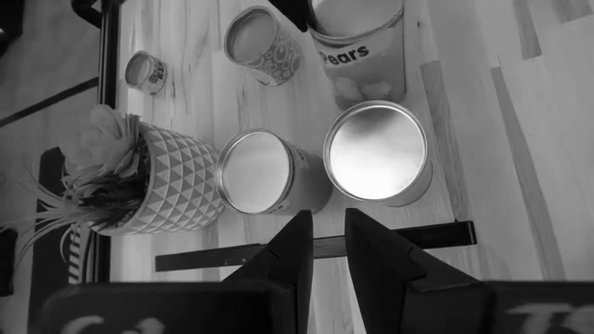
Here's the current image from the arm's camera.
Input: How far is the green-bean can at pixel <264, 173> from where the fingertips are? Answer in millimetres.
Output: About 128 mm.
